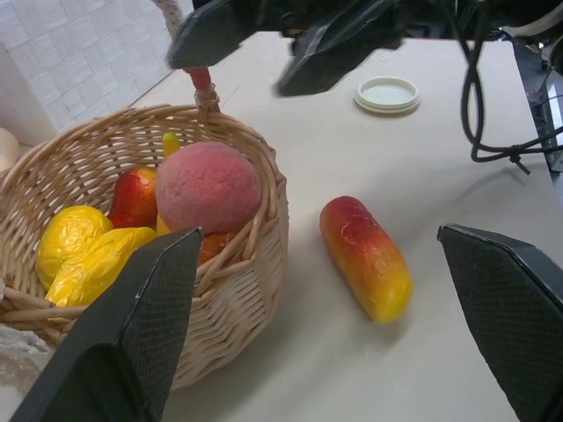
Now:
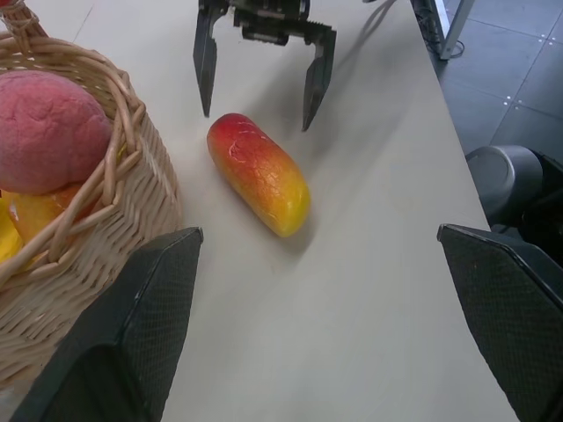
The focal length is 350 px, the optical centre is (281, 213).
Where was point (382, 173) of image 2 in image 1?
hidden
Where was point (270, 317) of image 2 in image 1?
[353, 402]
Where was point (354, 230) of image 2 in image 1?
[453, 335]
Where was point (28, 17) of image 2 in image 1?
[213, 98]
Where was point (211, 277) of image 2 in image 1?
[302, 345]
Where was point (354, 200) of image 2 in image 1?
[456, 303]
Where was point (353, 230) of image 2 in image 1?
[451, 334]
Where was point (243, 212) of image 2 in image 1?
[342, 289]
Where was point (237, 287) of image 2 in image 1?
[325, 361]
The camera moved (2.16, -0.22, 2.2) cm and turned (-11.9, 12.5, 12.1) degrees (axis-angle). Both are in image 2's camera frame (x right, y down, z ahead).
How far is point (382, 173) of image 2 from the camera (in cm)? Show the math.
Match in image 1: hidden, so can't triangulate
Depth by eye ≈ 27.8 cm
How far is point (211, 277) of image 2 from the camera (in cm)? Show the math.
Match in image 1: (302, 345)
Lens distortion: small
Corrected for the turn = (302, 345) rotated by (11.9, -12.5, -12.1) degrees = (245, 269)
Shift in x = 245 − 211 = 34 px
Pixels from centre = 245 − 281 = -36 px
Depth = (focal length × move right − pixels from centre × move ahead) ÷ shift = (350 × 2.16 − (-36) × 2.2) ÷ 34 = (756 − (-79.2)) ÷ 34 = 835.2 ÷ 34 = 24.6 cm
